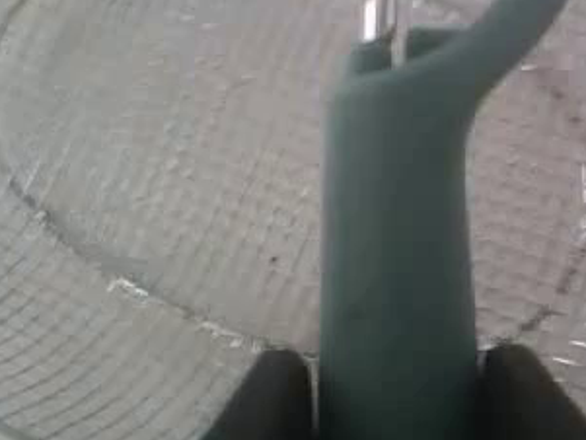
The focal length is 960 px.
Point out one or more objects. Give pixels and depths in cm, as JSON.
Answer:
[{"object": "peeler", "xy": [402, 250], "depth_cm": 10.5}]

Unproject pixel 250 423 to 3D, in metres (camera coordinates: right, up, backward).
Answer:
(-0.004, -0.021, -0.100)

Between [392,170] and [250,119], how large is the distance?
207 millimetres

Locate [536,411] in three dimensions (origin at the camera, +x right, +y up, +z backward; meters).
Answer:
(0.025, -0.019, -0.097)

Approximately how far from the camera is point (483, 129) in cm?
28.6

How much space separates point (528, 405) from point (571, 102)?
0.648 feet

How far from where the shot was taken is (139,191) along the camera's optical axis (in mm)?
316

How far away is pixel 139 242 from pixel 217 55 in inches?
2.61

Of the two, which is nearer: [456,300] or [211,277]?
[456,300]

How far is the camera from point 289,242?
29.8 centimetres

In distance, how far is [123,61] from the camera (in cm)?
32.8

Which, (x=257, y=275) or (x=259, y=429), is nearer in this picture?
(x=259, y=429)

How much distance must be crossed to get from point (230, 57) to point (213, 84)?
1.1 cm

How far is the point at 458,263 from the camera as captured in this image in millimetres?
107

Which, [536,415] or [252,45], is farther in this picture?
[252,45]

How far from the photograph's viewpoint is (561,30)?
0.279 metres

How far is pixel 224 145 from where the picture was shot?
312 mm

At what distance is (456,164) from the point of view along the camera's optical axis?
0.110 m
